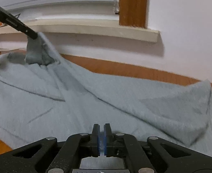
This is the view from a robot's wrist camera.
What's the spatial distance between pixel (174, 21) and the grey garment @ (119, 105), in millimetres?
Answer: 261
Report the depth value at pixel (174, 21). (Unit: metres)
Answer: 0.339
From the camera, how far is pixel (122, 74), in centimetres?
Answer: 38.8
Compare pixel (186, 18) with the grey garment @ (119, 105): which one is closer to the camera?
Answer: grey garment @ (119, 105)
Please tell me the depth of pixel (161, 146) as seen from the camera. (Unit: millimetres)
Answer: 77
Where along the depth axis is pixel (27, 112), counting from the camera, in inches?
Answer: 9.8
